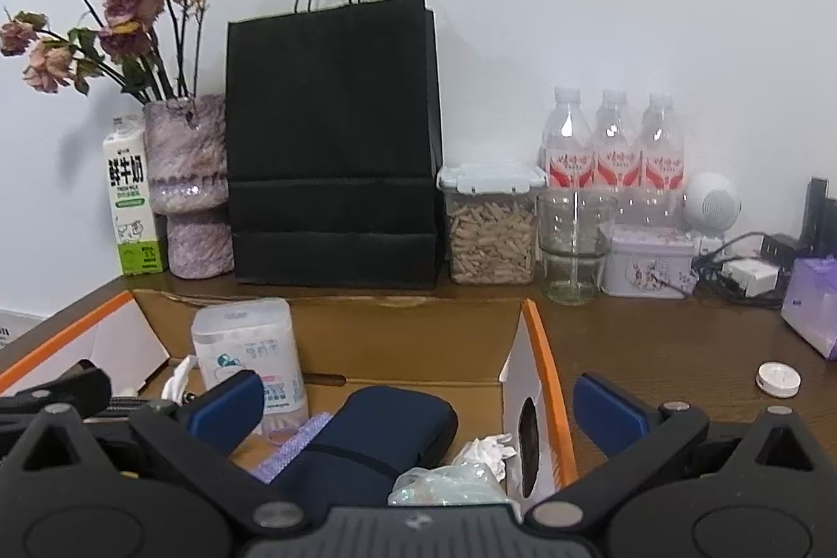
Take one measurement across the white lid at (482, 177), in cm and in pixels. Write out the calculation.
Real span ≈ 12.4 cm
Endpoints: (437, 178), (546, 177)
Apparent span = √((546 − 437)² + (178 − 177)²) = 109 px
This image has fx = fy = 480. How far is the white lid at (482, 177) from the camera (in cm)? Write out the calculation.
Depth = focal length × real span / apparent span = 480 × 12.4 / 109 = 54.6 cm
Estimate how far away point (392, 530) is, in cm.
5.3
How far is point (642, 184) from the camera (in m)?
0.543
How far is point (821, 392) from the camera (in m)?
0.283
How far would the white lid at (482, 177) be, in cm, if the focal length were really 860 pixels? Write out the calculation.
Depth = focal length × real span / apparent span = 860 × 12.4 / 109 = 97.8 cm
